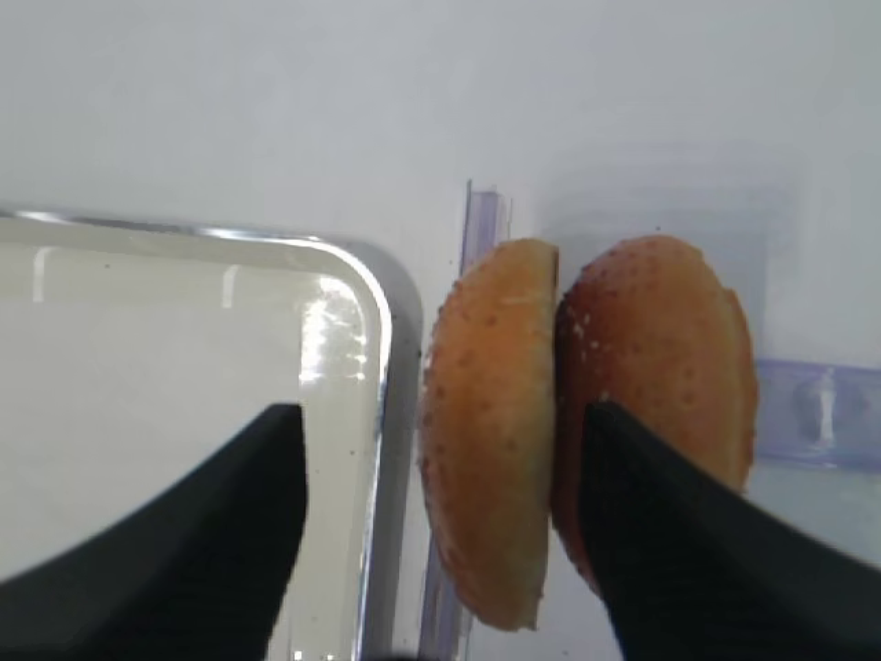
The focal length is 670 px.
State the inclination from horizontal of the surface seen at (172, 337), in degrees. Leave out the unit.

2

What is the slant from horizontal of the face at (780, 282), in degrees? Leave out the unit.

0

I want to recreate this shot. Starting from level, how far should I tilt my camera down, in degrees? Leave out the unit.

84

